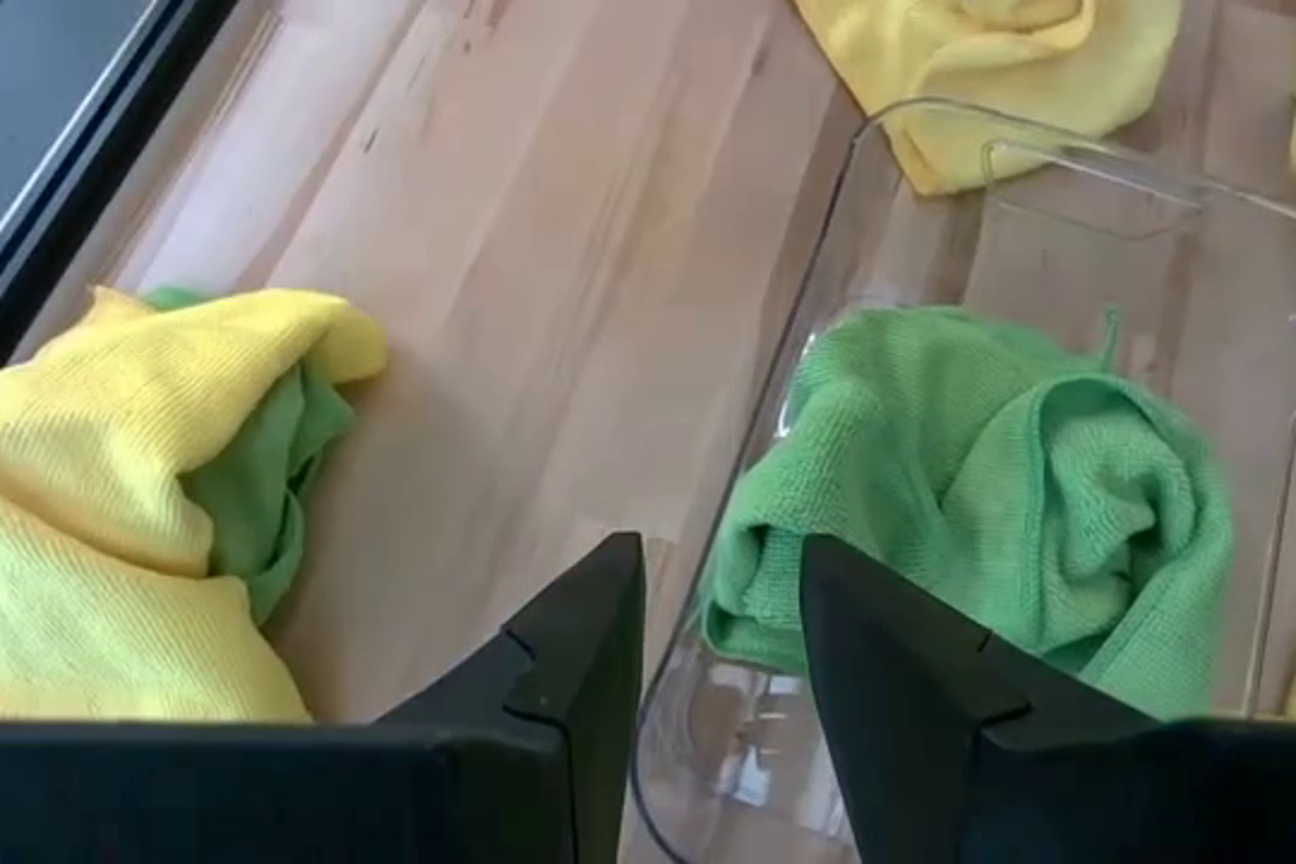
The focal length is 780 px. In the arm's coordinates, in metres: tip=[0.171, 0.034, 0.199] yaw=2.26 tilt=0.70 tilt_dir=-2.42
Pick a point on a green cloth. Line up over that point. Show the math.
Green cloth: pixel (978, 457)
Spot straight below the gripper: (705, 668)
Error right in the picture ~ 0.091 m
Error up in the picture ~ 0.063 m
Picture right, in the arm's axes = (cos(yaw), sin(yaw)) = (cos(2.26), sin(2.26)) = (-0.636, 0.772)
Picture up, in the arm's axes = (-sin(yaw), cos(yaw)) = (-0.772, -0.636)
Move = error right * picture right + error up * picture up = 0.091 * (-0.636, 0.772) + 0.063 * (-0.772, -0.636) = (-0.107, 0.030) m
New position = tip + move = (0.171, 0.034) + (-0.107, 0.030) = (0.064, 0.064) m
Distance to move = sqrt((-0.107)**2 + 0.030**2) = 0.111 m
Lined up before the move (within 0.02 m)? 0.111 >= 0.02, so no
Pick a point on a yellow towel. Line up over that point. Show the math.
Yellow towel: pixel (66, 615)
Spot straight below the gripper: (705, 668)
Error right in the picture ~ -0.201 m
Error up in the picture ~ 0.011 m
Picture right, in the arm's axes = (cos(yaw), sin(yaw)) = (cos(2.26), sin(2.26)) = (-0.636, 0.772)
Picture up, in the arm's axes = (-sin(yaw), cos(yaw)) = (-0.772, -0.636)
Move = error right * picture right + error up * picture up = -0.201 * (-0.636, 0.772) + 0.011 * (-0.772, -0.636) = (0.119, -0.162) m
New position = tip + move = (0.171, 0.034) + (0.119, -0.162) = (0.290, -0.128) m
Distance to move = sqrt(0.119**2 + (-0.162)**2) = 0.201 m
Lined up before the move (within 0.02 m)? 0.201 >= 0.02, so no
